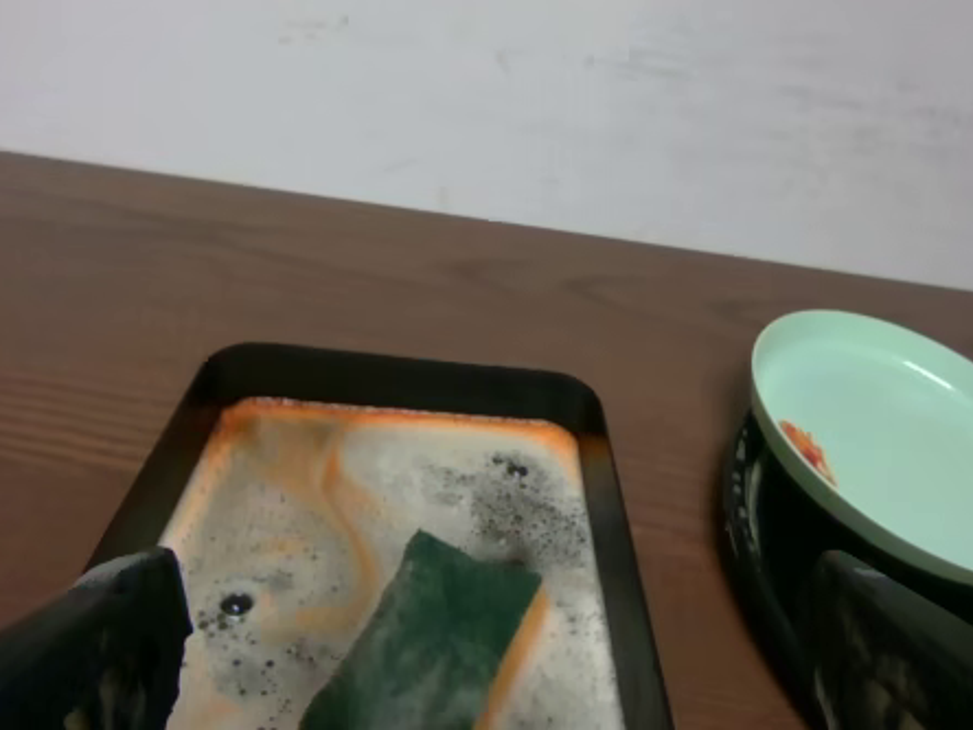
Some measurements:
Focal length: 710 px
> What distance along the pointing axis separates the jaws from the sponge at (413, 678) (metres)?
Moving straight along its axis, the tool tip reaches the level of the sponge at (413, 678) after 0.081 metres.
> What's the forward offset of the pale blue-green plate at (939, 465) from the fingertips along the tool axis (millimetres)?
Moving straight along its axis, the tool tip reaches the level of the pale blue-green plate at (939, 465) after 236 millimetres.
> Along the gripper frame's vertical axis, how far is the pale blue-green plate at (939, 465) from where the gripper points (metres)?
The up/down offset of the pale blue-green plate at (939, 465) from the tool axis, in the gripper's frame, is 0.154 metres down.
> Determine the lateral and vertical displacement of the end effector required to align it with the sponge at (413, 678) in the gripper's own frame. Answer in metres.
In the end effector's frame, pointing the fingers straight at the sponge at (413, 678) calls for a shift of 0.025 metres left and 0.121 metres down.
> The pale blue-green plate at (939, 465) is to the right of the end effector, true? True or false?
true
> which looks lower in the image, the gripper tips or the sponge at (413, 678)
The sponge at (413, 678) is lower in the image.
